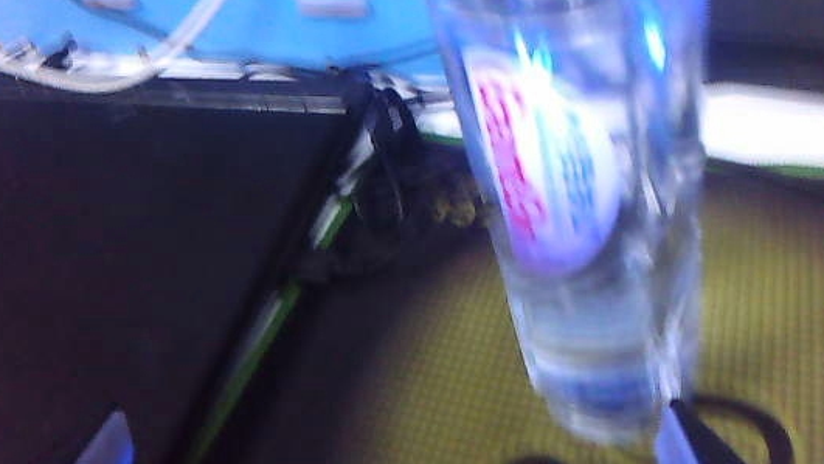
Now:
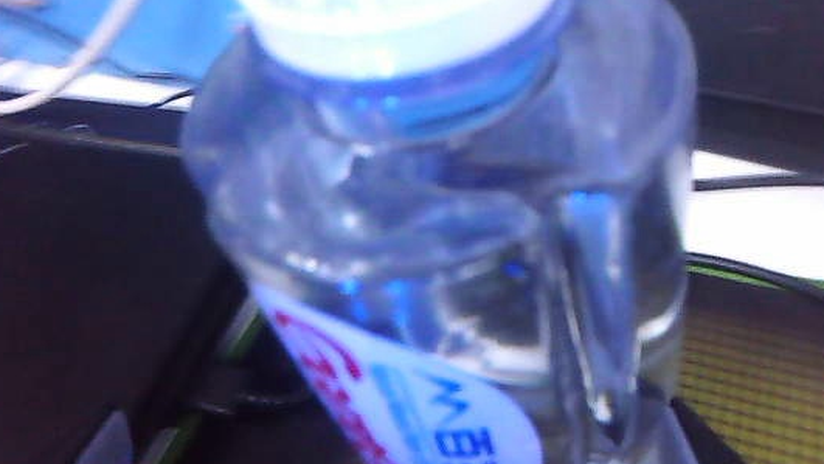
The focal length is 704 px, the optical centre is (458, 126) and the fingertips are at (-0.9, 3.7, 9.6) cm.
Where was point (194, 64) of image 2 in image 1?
[271, 45]
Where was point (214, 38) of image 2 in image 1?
[288, 21]
